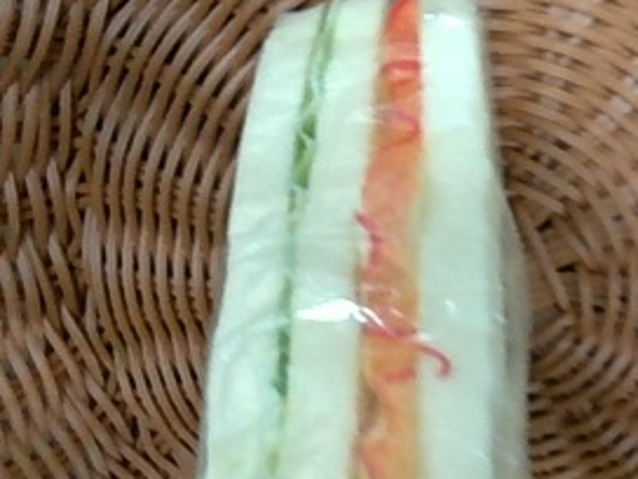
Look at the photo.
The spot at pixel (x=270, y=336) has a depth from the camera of 15.8 centimetres.
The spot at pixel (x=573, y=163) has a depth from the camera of 21.0 centimetres.
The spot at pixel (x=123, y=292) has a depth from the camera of 24.8 centimetres.
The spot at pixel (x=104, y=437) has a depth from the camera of 25.3 centimetres.
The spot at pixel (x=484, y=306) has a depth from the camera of 15.4 centimetres.
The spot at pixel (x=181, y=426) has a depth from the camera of 25.2 centimetres.
